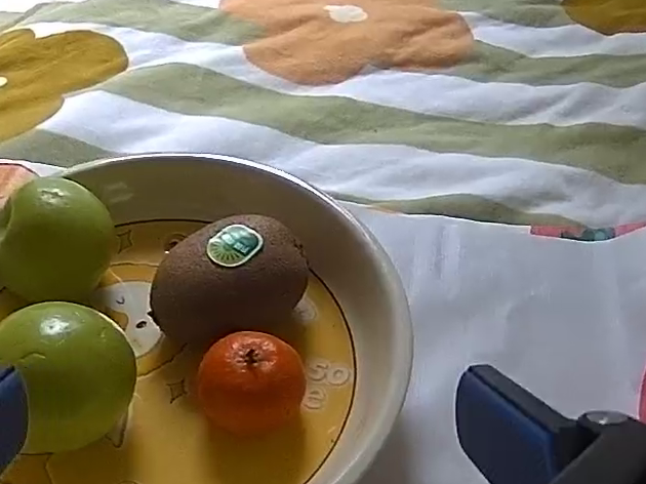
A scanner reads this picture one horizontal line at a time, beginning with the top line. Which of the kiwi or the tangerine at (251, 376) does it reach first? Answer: the kiwi
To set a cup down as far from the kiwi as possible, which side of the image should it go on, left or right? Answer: right
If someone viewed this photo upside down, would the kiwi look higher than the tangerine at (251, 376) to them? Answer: no
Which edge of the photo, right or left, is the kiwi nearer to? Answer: left
